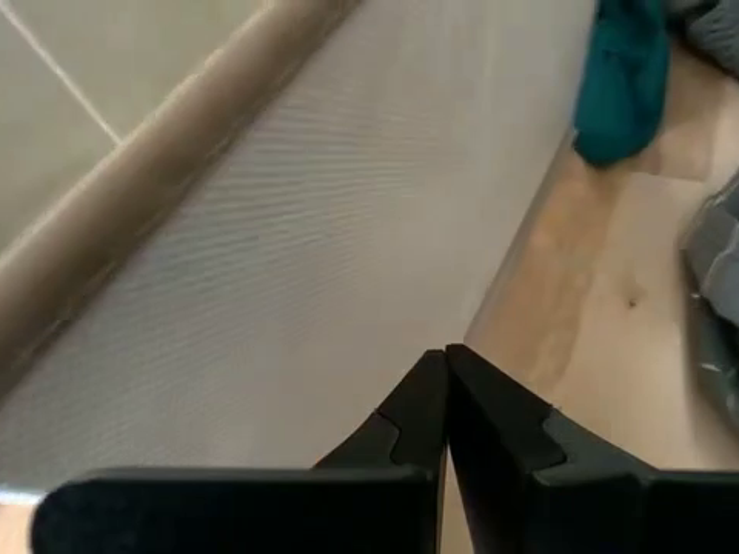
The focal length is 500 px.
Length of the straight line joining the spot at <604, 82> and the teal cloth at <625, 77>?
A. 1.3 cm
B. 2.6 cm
A
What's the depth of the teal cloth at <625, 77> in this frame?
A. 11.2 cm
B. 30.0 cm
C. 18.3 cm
B
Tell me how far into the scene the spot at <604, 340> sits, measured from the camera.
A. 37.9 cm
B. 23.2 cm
B
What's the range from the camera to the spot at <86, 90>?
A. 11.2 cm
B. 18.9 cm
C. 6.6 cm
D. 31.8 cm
D
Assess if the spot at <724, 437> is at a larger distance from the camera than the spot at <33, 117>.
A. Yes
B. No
B
